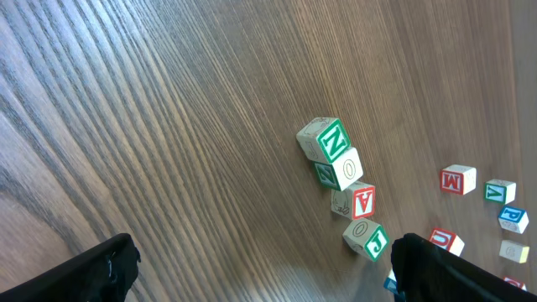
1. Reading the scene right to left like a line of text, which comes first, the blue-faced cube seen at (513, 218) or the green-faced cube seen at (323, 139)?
the blue-faced cube
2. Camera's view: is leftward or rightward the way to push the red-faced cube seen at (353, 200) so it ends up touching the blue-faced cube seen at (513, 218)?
rightward
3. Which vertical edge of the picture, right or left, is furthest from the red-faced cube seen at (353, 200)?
left
